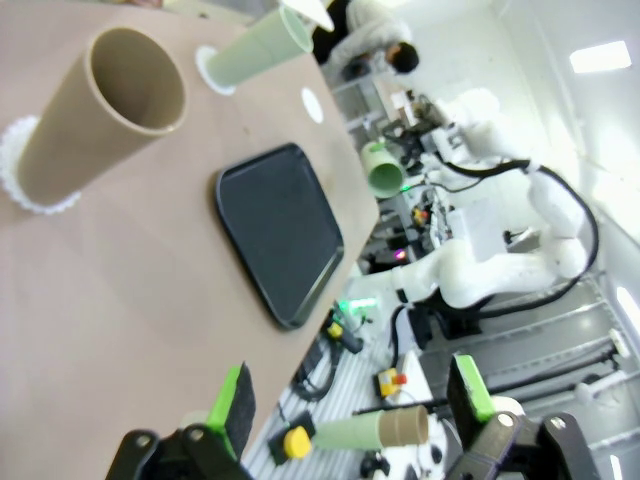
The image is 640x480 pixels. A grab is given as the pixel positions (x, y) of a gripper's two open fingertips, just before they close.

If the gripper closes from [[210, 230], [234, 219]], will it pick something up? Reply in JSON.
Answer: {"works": true}

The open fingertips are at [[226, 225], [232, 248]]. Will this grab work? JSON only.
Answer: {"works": false, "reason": "too_narrow"}

